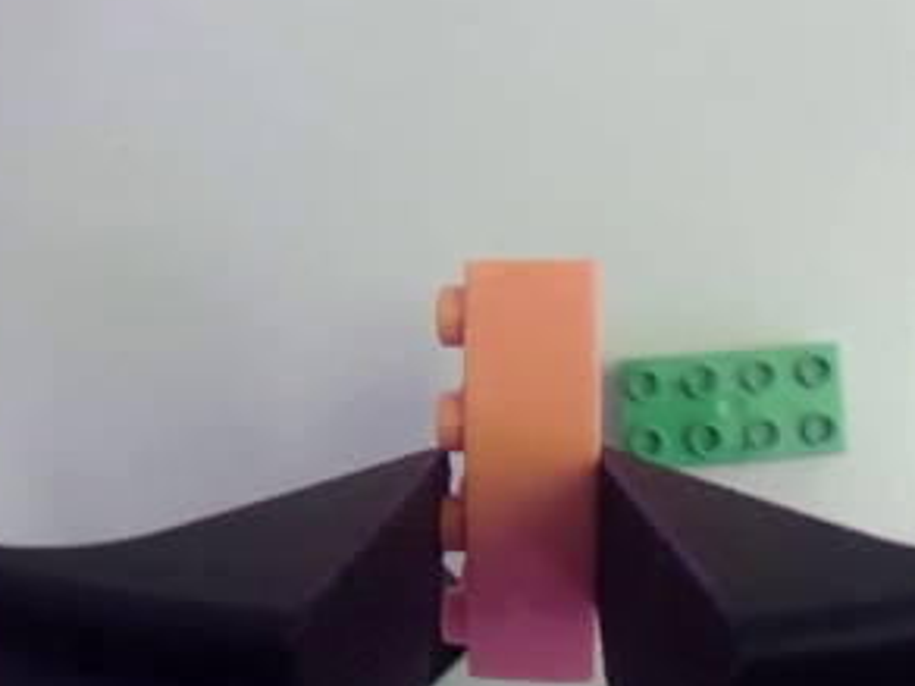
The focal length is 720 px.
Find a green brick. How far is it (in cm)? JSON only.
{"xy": [712, 405], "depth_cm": 18.8}
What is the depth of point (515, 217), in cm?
23.2
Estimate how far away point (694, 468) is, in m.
0.203
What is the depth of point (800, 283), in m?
0.208
